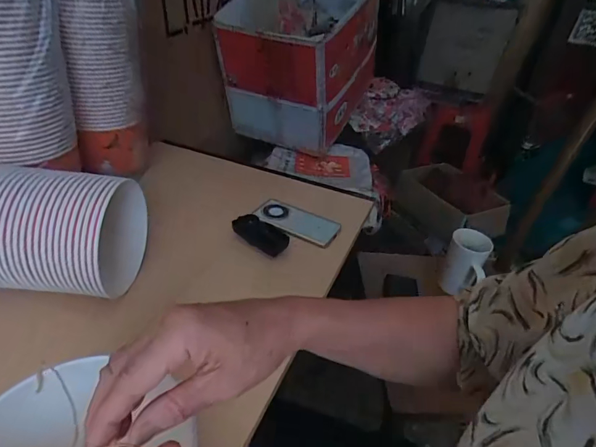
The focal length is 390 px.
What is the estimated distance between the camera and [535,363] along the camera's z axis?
0.25 m

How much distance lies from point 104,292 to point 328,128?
1008 mm

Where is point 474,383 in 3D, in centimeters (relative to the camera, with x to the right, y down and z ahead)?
(16.3, 14.7, 36.0)

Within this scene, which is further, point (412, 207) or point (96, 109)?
point (412, 207)

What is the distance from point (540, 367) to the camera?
0.815 feet

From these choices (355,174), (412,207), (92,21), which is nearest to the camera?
(92,21)

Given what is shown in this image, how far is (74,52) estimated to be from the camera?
64.5 centimetres

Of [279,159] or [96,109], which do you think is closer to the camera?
[96,109]

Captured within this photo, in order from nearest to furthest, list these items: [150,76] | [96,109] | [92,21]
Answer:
1. [92,21]
2. [96,109]
3. [150,76]

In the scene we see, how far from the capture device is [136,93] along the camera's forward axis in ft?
2.50

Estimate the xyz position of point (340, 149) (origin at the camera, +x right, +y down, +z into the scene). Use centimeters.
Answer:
(16.0, -28.1, 147.8)

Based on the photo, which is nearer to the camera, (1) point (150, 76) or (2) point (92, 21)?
(2) point (92, 21)

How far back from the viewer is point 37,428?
316mm

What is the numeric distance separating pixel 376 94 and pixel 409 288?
3.307 ft

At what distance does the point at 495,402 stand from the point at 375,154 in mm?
1356

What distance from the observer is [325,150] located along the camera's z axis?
145.8cm

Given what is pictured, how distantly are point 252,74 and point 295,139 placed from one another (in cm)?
26.3

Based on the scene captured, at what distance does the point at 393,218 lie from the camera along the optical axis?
1592mm

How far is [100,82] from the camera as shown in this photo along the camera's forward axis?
0.70m

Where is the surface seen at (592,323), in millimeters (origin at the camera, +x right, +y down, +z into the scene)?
(177, 60, 236)

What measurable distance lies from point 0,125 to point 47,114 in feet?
0.20

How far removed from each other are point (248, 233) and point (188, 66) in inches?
28.00

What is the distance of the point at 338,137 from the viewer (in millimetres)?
1452
